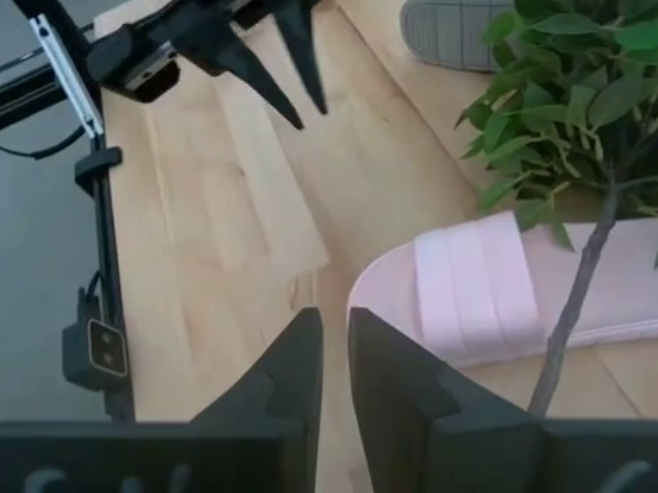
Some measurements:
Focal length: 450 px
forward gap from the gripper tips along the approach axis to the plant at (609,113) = 6.6 in.
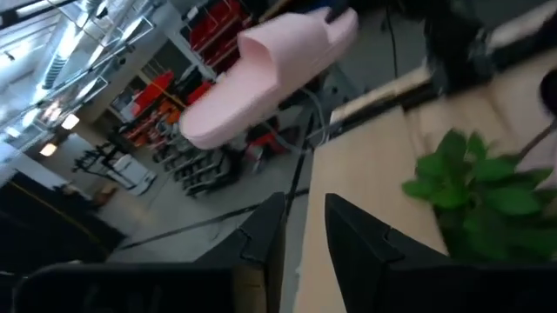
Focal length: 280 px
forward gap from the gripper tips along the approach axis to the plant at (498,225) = 6.0 in.
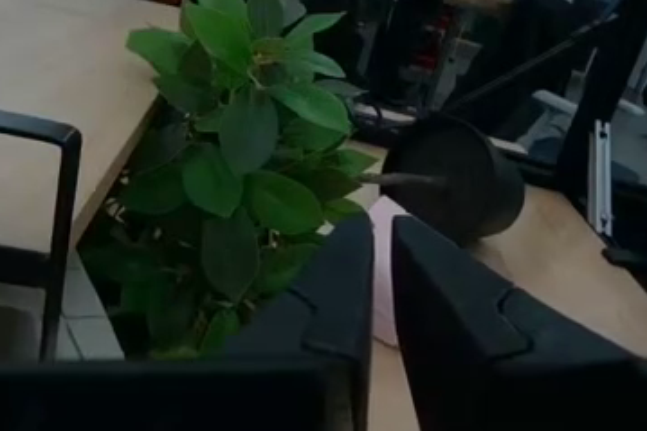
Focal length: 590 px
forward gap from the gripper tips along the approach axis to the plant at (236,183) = 5.9 in.
